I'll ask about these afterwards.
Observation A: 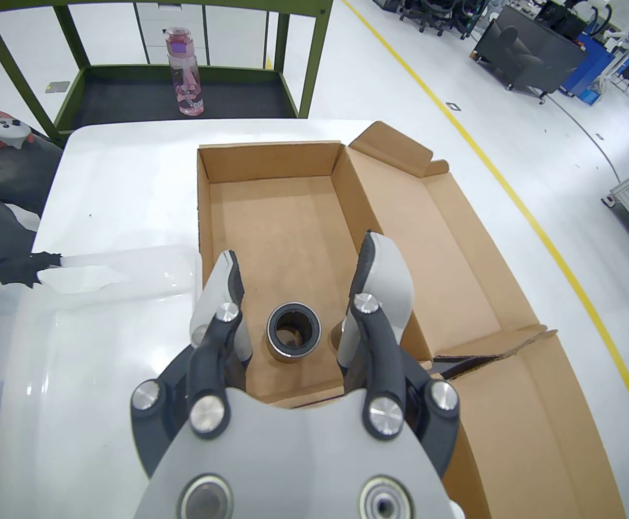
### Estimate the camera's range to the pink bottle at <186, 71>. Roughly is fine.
It's 61 cm away.

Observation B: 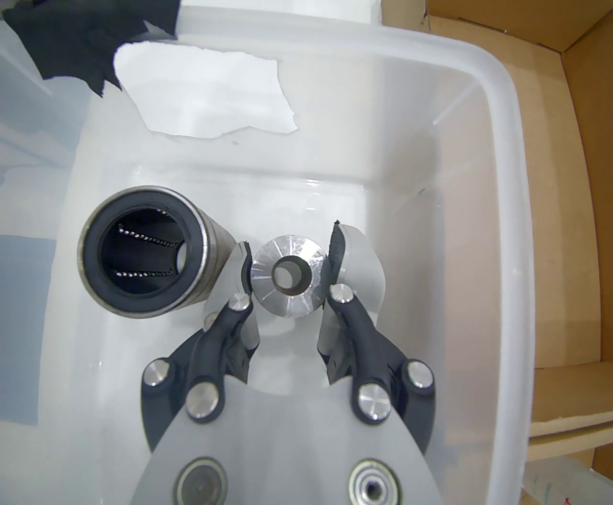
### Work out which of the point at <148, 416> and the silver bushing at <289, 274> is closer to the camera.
The point at <148, 416> is in front.

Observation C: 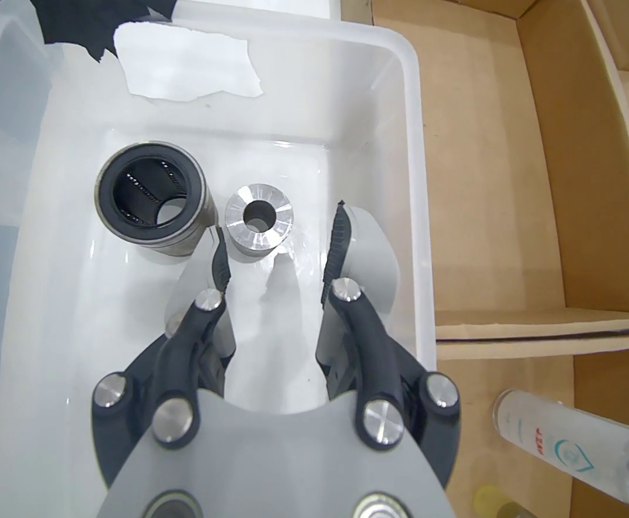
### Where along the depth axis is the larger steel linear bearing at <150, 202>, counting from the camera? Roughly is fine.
The camera is 17 cm from the larger steel linear bearing at <150, 202>.

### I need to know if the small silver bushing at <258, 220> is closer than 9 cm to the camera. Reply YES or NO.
NO

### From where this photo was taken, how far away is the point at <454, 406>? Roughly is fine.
Roughly 7 cm from the viewpoint.

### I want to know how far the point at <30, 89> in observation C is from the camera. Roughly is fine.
Looks like 11 cm.

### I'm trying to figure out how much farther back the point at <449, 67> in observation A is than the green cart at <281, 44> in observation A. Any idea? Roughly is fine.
164 cm more distance.

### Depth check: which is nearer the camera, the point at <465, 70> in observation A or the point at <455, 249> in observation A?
Going with the point at <455, 249> in observation A.

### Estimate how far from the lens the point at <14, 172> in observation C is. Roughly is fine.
Its depth is about 11 cm.

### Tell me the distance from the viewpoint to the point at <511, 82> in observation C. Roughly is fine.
It's 27 cm away.

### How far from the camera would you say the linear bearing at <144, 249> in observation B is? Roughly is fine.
11 cm from the camera.

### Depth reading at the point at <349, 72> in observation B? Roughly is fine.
Close to 8 cm.

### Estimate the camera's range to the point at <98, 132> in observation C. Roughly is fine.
The point at <98, 132> in observation C sits about 18 cm away.

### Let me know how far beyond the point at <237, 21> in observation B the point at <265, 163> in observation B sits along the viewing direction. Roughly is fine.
Close to 8 cm.

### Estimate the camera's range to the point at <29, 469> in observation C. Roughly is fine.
Around 16 cm.

